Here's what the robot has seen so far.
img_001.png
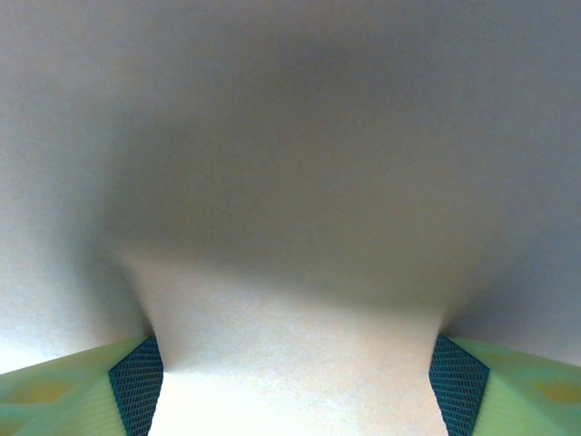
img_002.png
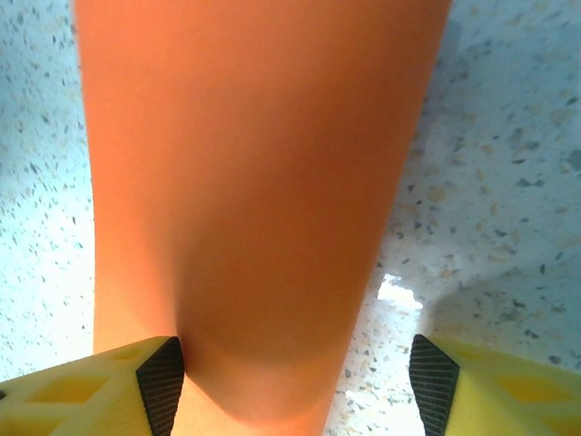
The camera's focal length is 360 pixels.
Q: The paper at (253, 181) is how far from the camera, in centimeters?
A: Estimated at 9.0 cm.
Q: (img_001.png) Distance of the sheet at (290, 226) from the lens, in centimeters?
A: It's about 7.6 cm away.
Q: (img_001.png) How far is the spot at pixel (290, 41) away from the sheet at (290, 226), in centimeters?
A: Around 3.5 cm, point to point.
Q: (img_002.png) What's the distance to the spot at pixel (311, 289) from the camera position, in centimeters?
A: Looks like 9.5 cm.
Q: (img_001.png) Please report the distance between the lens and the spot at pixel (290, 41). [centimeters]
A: About 6.0 cm.
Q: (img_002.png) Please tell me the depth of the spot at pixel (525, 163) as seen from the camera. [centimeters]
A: About 7.5 cm.
